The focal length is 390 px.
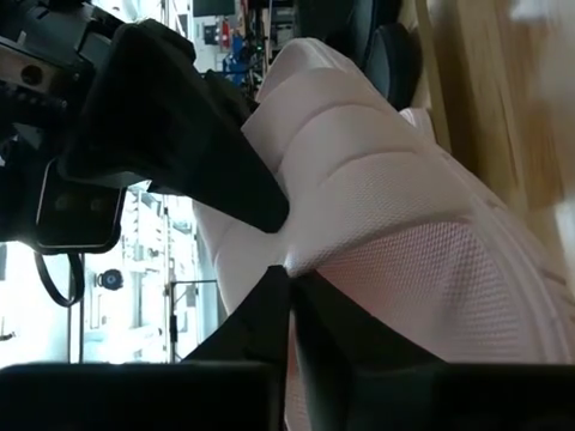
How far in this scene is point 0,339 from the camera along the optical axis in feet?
8.757

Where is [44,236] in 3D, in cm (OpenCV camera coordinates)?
(-9.6, 0.8, 14.7)

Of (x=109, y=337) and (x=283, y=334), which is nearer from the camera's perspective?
(x=283, y=334)

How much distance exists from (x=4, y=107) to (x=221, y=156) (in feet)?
0.262

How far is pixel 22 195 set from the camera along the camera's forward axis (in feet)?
0.466

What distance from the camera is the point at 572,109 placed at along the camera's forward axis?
0.913 ft

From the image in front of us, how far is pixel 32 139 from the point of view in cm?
13.8

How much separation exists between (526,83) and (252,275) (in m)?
0.306

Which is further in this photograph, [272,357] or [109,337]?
[109,337]

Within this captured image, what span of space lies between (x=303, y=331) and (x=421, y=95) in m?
0.357

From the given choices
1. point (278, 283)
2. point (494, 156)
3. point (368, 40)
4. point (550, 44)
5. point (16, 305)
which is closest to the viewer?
point (278, 283)

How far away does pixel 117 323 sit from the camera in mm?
3486

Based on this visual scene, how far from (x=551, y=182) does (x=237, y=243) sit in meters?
0.273

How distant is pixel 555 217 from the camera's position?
0.978 feet

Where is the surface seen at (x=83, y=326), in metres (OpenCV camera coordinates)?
(-1.632, 0.886, 2.971)

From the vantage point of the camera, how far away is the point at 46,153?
14.0 cm

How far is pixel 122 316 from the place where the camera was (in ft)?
11.596

